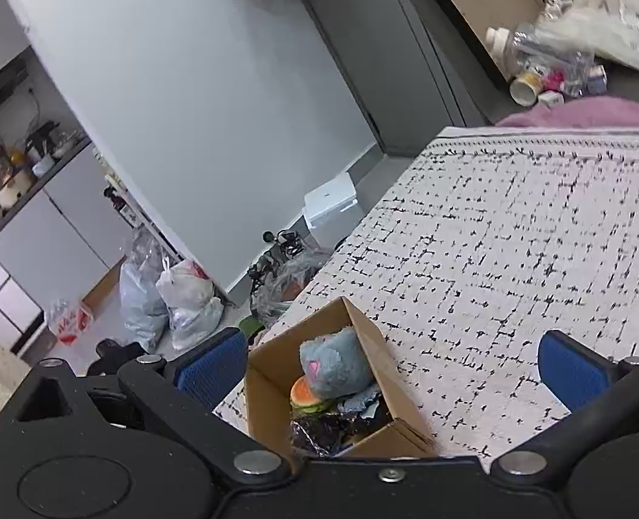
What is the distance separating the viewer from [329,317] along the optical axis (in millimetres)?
531

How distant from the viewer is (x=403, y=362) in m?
0.53

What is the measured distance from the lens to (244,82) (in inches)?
60.53

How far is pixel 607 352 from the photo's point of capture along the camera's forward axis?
361 mm

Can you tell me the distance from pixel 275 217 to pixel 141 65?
0.76 meters

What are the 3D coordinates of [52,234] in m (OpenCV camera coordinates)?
(-1.553, -0.106, 2.281)

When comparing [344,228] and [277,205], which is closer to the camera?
[344,228]

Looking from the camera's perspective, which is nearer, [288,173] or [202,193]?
[202,193]

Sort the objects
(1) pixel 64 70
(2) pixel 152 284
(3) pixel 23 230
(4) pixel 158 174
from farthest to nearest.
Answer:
1. (3) pixel 23 230
2. (2) pixel 152 284
3. (4) pixel 158 174
4. (1) pixel 64 70

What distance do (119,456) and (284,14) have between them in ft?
5.81

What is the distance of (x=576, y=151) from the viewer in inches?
22.95

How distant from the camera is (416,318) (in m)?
0.56

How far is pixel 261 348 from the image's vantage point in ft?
1.78

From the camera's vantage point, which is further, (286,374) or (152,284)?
(152,284)

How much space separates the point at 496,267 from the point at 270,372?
1.035ft

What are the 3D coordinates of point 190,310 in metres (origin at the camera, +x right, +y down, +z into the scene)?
(-0.474, 0.190, 1.607)

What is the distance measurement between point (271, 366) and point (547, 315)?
33.4cm

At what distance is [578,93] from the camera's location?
744 millimetres

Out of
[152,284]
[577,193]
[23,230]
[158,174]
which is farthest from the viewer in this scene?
[23,230]

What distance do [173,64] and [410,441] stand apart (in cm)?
141.8

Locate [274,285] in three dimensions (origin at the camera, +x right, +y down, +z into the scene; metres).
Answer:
(-0.144, 0.082, 1.436)

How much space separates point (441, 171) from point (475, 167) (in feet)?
0.21

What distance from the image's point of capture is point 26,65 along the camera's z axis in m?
2.23
